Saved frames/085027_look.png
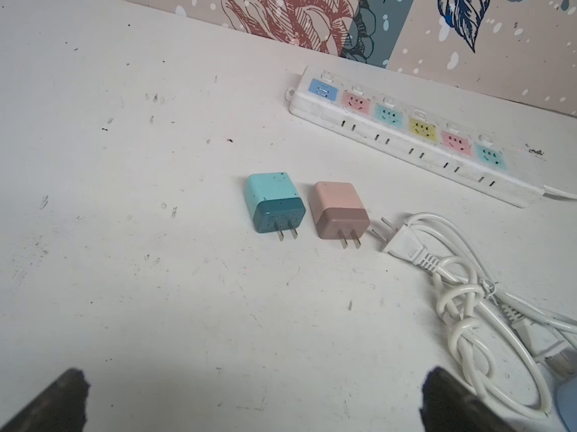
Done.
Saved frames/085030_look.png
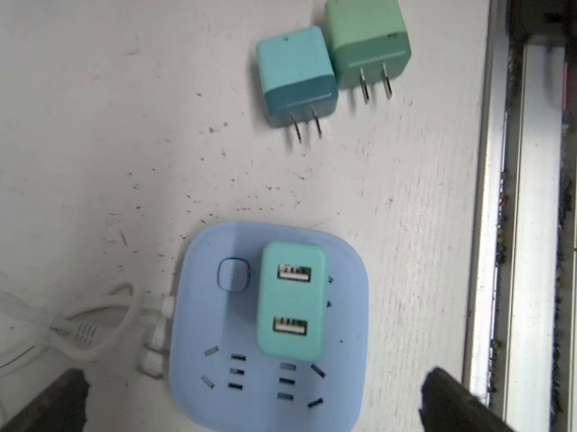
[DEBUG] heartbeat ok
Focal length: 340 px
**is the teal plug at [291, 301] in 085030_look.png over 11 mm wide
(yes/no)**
Yes

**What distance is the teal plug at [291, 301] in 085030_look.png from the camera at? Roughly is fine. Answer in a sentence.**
The camera depth at the teal plug at [291, 301] in 085030_look.png is 128 mm.

